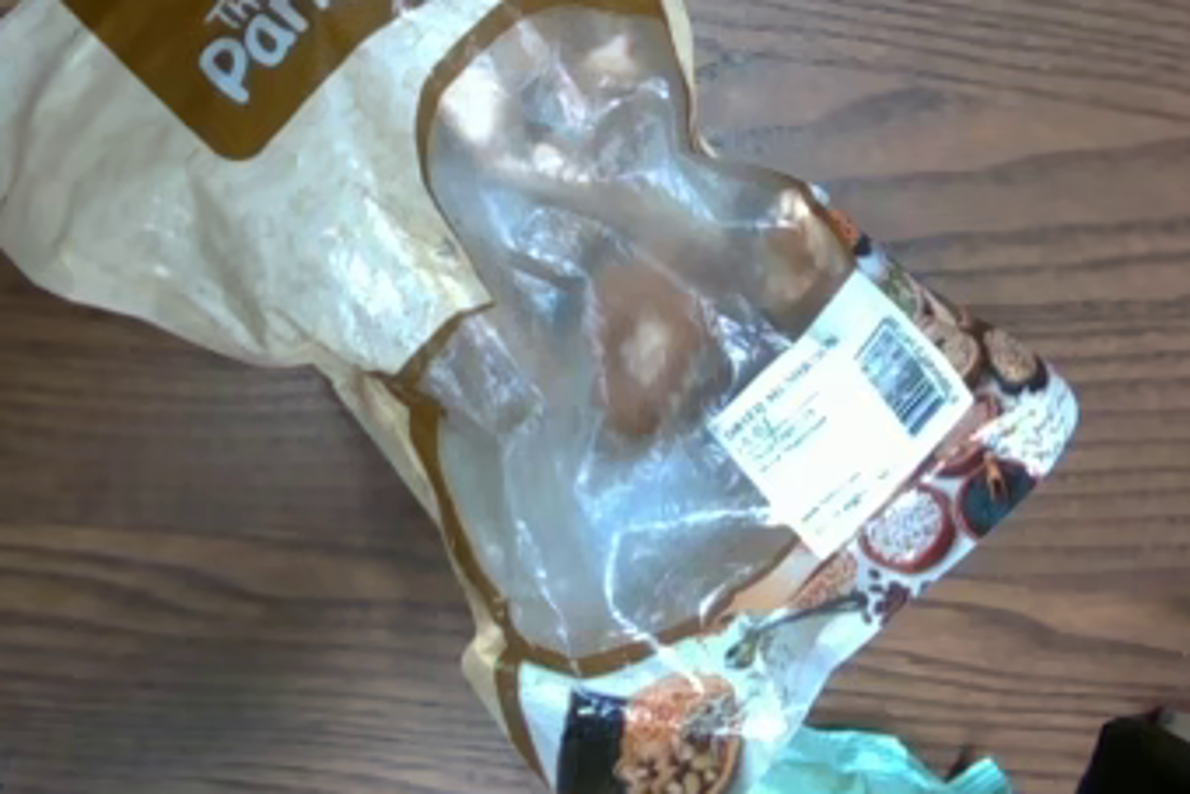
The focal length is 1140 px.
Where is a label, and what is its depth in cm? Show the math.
Location: (838, 421)
Opposite edges: (766, 496), (922, 335)
Span in pixels = sqrt((922 - 766)^2 + (496 - 335)^2) = 224 px
Real span ≈ 4.7 cm
Depth = focal length * real span / span in pixels = 1140 * 4.7 / 224 = 23.9 cm
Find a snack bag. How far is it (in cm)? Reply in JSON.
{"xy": [306, 134], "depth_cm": 19.9}
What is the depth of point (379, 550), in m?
0.26
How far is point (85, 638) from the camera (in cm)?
24.6
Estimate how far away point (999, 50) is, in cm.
27.3
